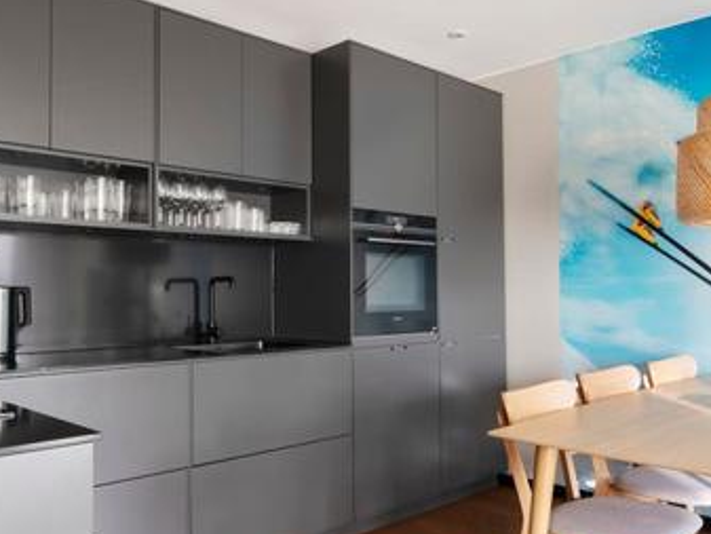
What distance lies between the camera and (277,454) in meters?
2.98

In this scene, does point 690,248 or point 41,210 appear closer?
point 41,210

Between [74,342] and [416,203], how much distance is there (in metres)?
1.84

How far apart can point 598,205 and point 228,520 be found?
8.31 feet

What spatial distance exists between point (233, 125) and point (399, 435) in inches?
69.3

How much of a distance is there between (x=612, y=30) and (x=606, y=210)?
964 mm

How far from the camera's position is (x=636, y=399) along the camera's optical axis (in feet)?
7.83

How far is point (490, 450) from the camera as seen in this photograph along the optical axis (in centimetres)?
401

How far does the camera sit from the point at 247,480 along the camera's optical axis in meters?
2.87

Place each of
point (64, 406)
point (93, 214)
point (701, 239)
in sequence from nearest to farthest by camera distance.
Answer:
point (64, 406) < point (93, 214) < point (701, 239)

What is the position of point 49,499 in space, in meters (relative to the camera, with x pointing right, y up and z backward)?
(-0.53, -0.40, -1.19)

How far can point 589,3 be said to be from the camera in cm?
323

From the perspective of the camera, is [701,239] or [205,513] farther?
[701,239]

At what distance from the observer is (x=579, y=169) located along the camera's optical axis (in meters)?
3.85

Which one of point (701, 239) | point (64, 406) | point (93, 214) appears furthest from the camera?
point (701, 239)

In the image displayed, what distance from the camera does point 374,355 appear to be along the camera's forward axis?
3.40 meters

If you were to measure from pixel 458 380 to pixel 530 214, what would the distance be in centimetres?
112

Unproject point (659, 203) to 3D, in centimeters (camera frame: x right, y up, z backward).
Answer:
(161, 33, -349)

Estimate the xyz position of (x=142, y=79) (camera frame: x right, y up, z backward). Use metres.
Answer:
(-0.90, 0.80, -2.92)

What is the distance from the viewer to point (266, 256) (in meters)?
3.79

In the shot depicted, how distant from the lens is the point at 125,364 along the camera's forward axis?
2534mm

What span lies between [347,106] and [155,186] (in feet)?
3.39
